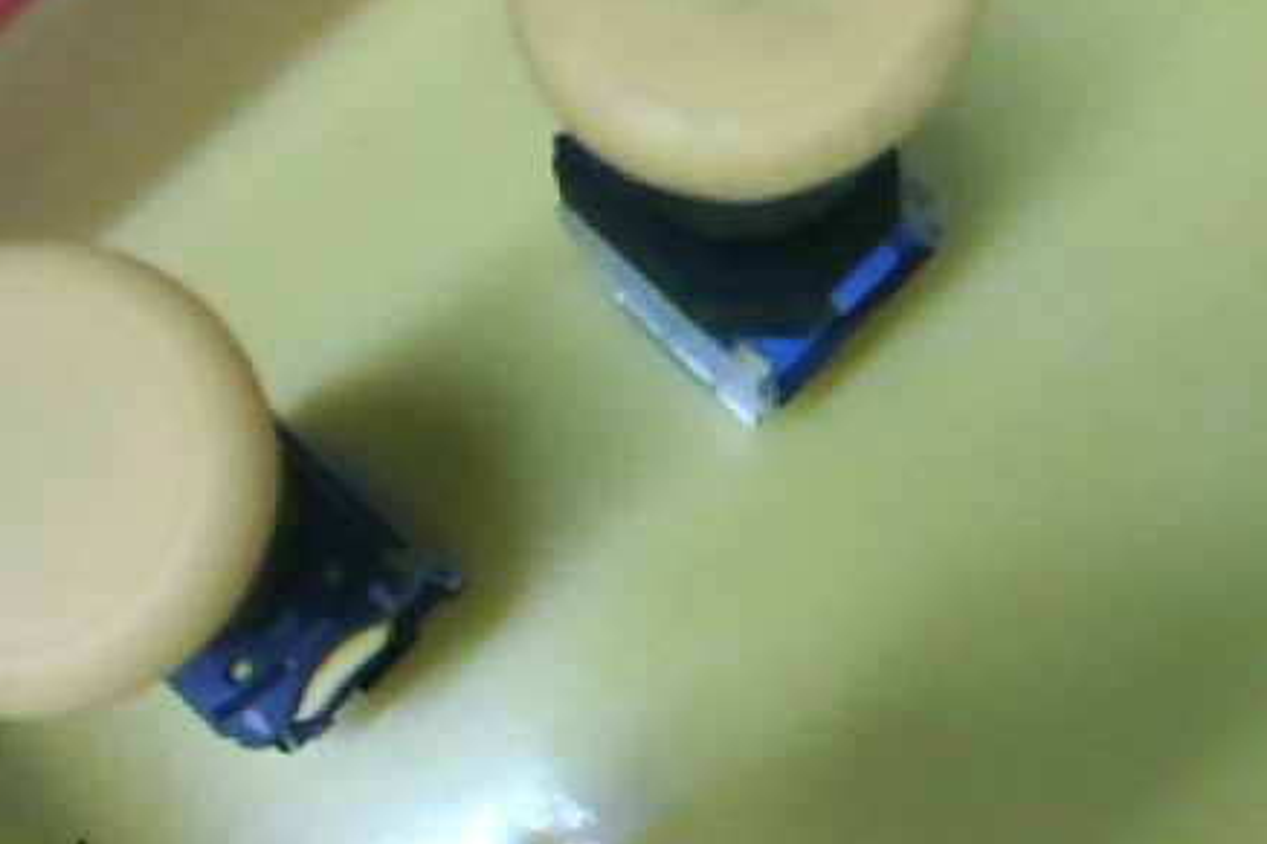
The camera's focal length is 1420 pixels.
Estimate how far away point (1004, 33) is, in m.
0.188
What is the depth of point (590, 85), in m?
0.114
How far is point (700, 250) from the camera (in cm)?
15.3
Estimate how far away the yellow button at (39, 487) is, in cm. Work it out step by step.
Actual size ≈ 3.8 cm
Edges: (39, 245), (39, 714)
Apparent size = 714 - 245 = 469 px
Depth = focal length * actual size / apparent size = 1420 * 3.8 / 469 = 11.5 cm
